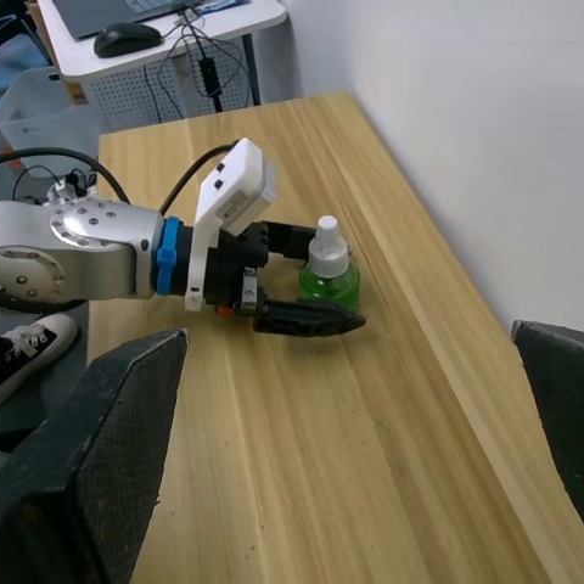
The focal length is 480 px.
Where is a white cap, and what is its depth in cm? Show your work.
Location: (330, 260)
Endpoints: (329, 215), (329, 278)
Size in pixels = 278 - 215 = 63 px
True size ≈ 4.6 cm
Distance from the camera = focal length × true size / size in pixels = 480 × 4.6 / 63 = 35.0 cm
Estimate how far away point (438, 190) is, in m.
0.505
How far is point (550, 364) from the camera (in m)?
0.091
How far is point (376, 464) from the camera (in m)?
0.291
